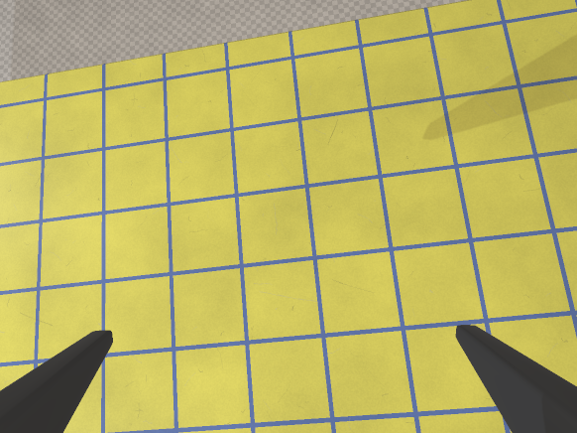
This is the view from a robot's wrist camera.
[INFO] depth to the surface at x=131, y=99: 24.3 centimeters.
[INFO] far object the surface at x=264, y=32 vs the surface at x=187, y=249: The surface at x=264, y=32.
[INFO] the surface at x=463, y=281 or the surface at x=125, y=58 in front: The surface at x=463, y=281.
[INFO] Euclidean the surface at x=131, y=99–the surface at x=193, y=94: 3.6 centimeters.
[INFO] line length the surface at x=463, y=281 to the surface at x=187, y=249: 13.3 centimeters.
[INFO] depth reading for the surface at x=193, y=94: 23.8 centimeters.
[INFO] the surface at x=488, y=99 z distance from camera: 21.6 centimeters.
